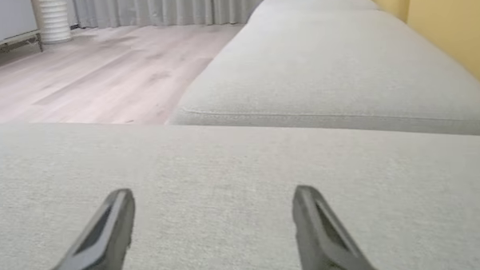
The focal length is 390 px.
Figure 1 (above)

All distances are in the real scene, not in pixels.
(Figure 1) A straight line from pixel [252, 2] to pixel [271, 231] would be 3.655m long.
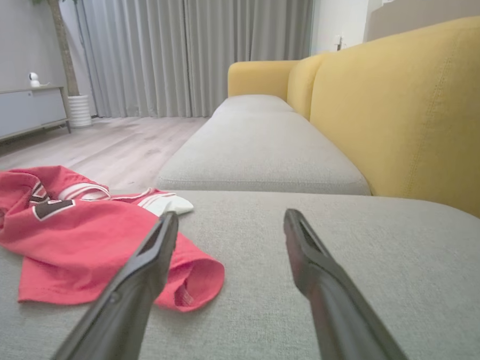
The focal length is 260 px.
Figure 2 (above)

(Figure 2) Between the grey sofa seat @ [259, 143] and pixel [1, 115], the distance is 2.306m.
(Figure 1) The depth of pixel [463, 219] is 0.285m.
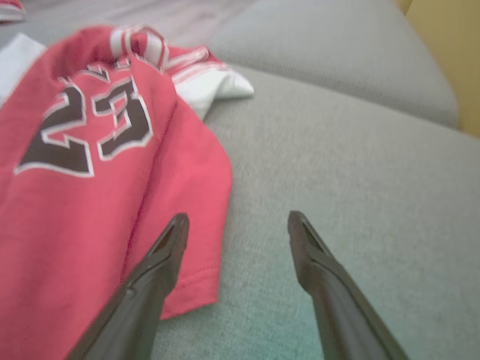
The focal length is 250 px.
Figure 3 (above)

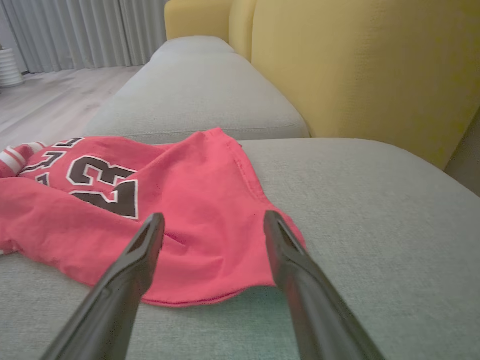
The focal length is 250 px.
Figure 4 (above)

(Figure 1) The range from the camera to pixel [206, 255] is 0.250m.
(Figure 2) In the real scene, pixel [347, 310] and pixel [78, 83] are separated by 4.038m, point to point.
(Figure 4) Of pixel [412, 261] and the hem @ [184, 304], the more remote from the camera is pixel [412, 261].
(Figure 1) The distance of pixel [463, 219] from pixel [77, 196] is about 0.295m.
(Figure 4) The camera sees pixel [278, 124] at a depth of 0.579m.
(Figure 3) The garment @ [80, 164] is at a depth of 0.143m.
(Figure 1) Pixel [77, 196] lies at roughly 0.315m from the camera.
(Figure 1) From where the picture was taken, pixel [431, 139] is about 0.436m away.
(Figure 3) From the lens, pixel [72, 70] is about 0.204m away.
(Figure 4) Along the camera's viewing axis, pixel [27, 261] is 0.176m out.
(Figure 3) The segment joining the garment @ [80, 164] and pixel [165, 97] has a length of 0.077m.
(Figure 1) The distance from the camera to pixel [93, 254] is 0.080m.
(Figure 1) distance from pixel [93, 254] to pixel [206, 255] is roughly 0.178m
